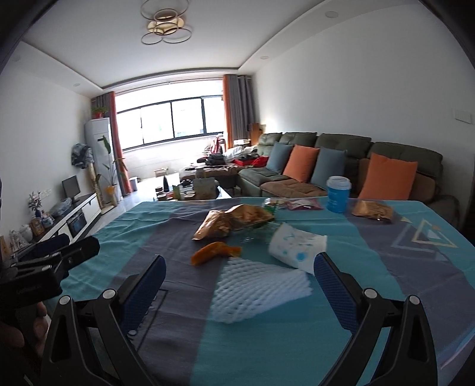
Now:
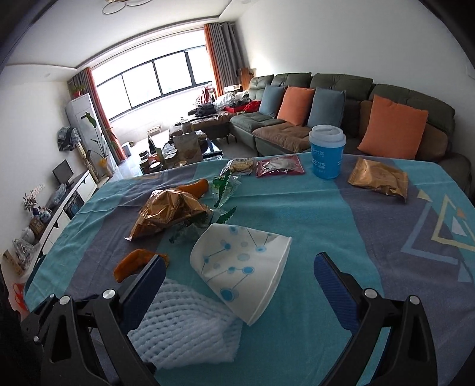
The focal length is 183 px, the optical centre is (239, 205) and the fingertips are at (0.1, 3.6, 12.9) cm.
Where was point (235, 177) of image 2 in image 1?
[276, 208]
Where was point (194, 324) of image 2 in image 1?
[279, 276]
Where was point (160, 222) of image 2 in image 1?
[240, 222]
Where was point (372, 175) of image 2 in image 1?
[368, 209]
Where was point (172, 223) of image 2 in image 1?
[247, 225]
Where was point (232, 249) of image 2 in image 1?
[296, 237]
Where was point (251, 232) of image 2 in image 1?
[303, 232]
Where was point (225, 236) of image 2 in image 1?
[291, 230]
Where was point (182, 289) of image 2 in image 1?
[260, 264]
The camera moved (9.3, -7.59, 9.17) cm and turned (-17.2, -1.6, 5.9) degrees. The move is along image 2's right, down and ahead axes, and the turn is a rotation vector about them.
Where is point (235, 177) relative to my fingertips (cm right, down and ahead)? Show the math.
Match in image 1: (276, 208)
Lens distortion: small
Without the rotation = (276, 208) rotated by (17.2, 1.6, -5.9) degrees = (280, 147)
Disparity in x = 280 − 235 = 45 px
Pixels from centre = 280 − 239 = 41 px
Depth = (focal length × move right − pixels from centre × move ahead) / disparity = (183 × 9.3 − 41 × 9.17) / 45 = (1701.9 − 375.97) / 45 = 1325.93 / 45 = 29.5 cm
Right of the camera = (x − centre x) × depth / focal length = (235 − 239) × 29.5 / 183 = -0.6 cm
Down from the camera = (y − centre y) × depth / focal length = (177 − 205) × 29.5 / 183 = -4.5 cm
From the fingertips = (right, down, depth) − fingertips = (-0.6, -4.5, 29.5) − (0.1, 3.6, 12.9) = (-0.7, -8.1, 16.6) cm
Between the fingers? no
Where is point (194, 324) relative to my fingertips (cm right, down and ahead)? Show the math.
Match in image 1: (279, 276)
Lens distortion: too large to triangulate
Estimated depth ≈ 11.2 cm
Right of the camera ≈ -3.3 cm
Down from the camera ≈ 8.8 cm
From the fingertips = (right, down, depth) − fingertips = (-3.3, 8.8, 11.2) − (0.1, 3.6, 12.9) = (-3.4, 5.2, -1.7) cm
Between the fingers? no
